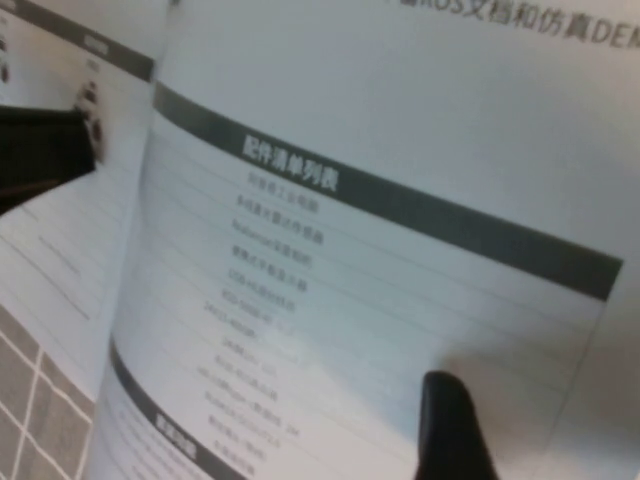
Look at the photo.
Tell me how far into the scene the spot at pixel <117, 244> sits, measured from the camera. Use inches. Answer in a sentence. The spot at pixel <117, 244> lies at roughly 8.7in from the camera.
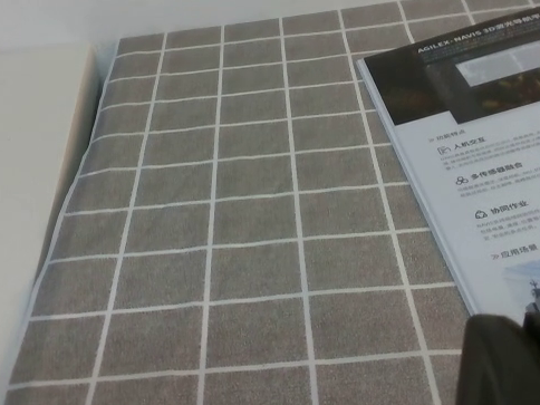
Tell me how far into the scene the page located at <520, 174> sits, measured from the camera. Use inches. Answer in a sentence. The page located at <520, 174> lies at roughly 15.1in from the camera.
